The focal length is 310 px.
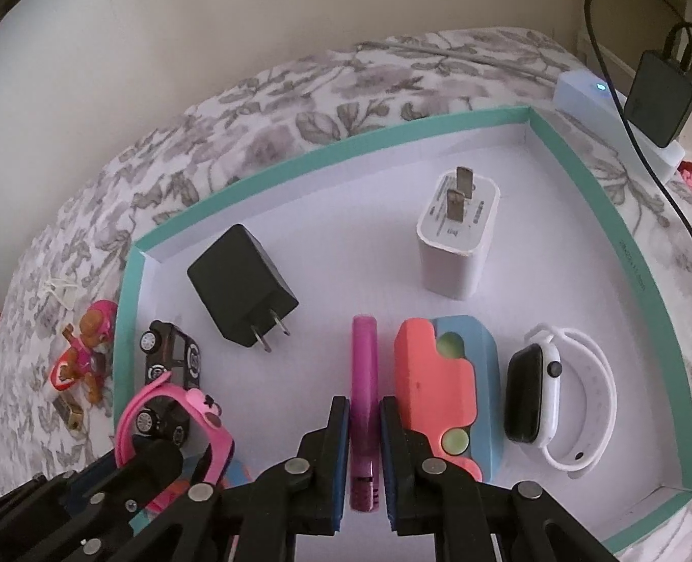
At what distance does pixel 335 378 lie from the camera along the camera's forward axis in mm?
139

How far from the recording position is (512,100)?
195 millimetres

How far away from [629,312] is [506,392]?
0.083 meters

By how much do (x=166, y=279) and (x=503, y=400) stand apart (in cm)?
22.4

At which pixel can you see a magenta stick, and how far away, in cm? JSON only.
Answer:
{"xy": [366, 372], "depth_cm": 11.8}

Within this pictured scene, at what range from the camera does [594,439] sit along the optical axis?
0.271 feet

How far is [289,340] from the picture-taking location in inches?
6.06

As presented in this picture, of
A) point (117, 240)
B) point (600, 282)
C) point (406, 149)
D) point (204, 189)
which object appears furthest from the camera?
point (117, 240)

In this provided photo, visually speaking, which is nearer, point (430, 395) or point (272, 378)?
point (430, 395)

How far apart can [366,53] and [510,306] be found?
12.23 inches

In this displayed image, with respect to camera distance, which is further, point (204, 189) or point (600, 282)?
point (204, 189)

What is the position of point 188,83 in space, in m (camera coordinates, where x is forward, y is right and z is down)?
(0.358, -0.235, -0.304)

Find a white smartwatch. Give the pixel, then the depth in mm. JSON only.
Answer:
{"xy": [553, 393], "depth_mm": 82}

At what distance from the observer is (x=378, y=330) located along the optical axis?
143 millimetres

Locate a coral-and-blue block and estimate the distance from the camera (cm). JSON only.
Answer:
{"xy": [446, 382], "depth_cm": 10.6}

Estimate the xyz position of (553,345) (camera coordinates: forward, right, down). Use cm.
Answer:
(9.0, 7.2, 2.0)

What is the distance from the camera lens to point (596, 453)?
76 millimetres

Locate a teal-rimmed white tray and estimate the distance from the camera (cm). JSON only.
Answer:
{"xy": [624, 250], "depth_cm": 10.6}

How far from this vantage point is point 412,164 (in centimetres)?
18.2

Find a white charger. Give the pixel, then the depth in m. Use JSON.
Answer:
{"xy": [456, 240], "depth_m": 0.108}

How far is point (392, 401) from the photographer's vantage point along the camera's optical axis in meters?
0.110

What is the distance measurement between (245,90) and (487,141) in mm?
291
